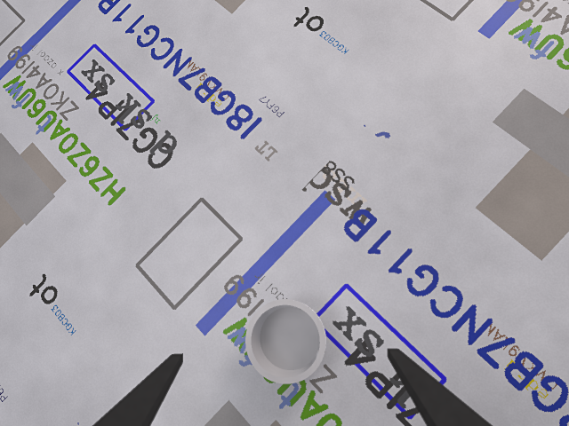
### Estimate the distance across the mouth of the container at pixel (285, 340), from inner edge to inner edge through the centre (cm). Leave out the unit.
3.2

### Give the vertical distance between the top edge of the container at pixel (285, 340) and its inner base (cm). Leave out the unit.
1.4

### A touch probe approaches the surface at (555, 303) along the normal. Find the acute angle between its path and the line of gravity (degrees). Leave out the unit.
0

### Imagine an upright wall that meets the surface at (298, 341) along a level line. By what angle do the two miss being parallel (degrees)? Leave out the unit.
90

